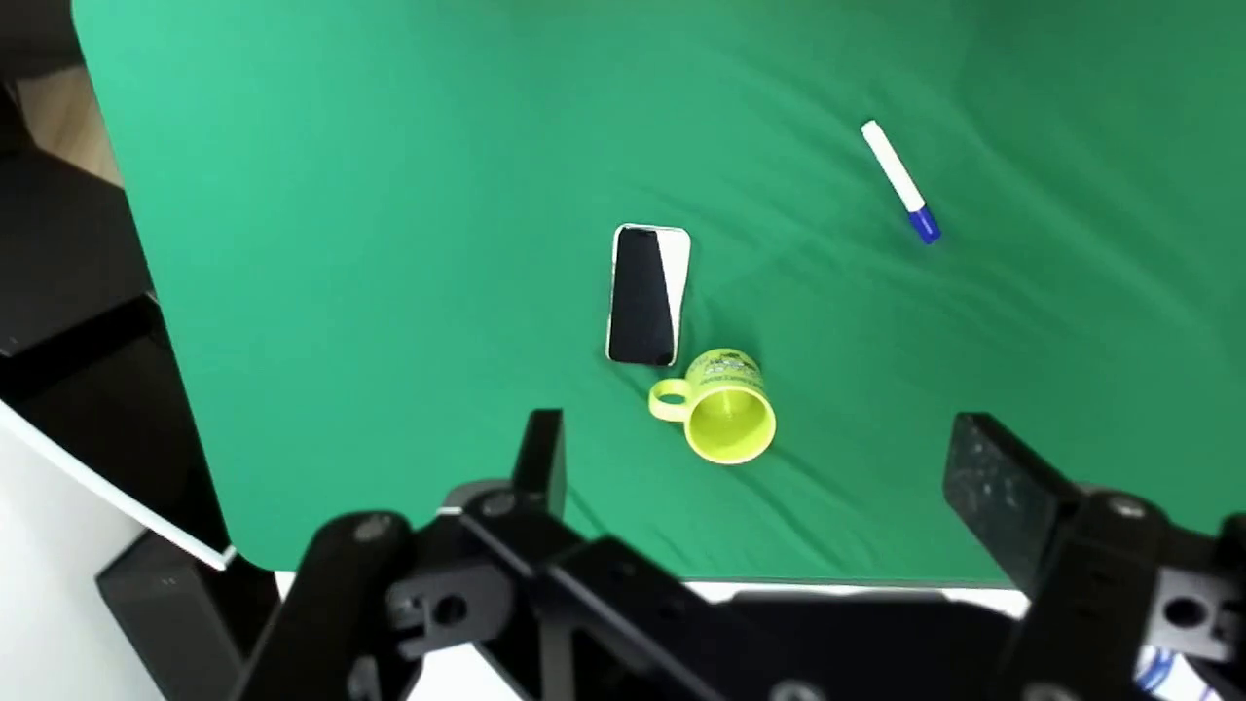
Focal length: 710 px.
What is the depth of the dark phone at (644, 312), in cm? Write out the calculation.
Physical size ≈ 14.2 cm
Edge pixels: (640, 363), (651, 230)
Size in pixels = √((651 - 640)² + (363 - 230)²) = 133 px
Depth = focal length × physical size / size in pixels = 710 × 14.2 / 133 = 75.8 cm
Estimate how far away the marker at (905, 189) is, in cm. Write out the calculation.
Physical size ≈ 13.2 cm
Edge pixels: (868, 121), (934, 241)
Size in pixels = √((934 - 868)² + (241 - 121)²) = 137 px
Depth = focal length × physical size / size in pixels = 710 × 13.2 / 137 = 68.4 cm
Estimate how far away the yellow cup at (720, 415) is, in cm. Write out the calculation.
Physical size ≈ 11.2 cm
Edge pixels: (690, 366), (748, 459)
Size in pixels = √((748 - 690)² + (459 - 366)²) = 110 px
Depth = focal length × physical size / size in pixels = 710 × 11.2 / 110 = 72.3 cm
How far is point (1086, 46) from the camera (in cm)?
62.7
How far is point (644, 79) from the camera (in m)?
0.654
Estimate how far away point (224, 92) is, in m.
0.682
